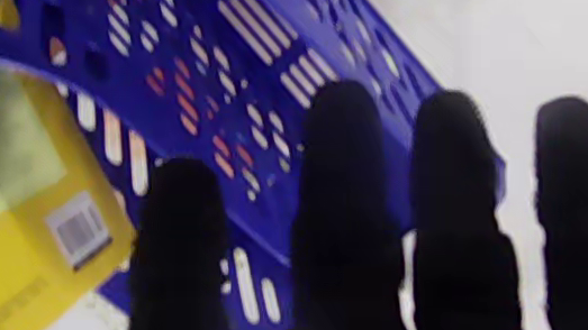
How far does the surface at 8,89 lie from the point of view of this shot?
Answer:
0.252 meters
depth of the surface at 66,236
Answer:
0.257 meters
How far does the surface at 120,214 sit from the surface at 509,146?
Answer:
0.377 meters
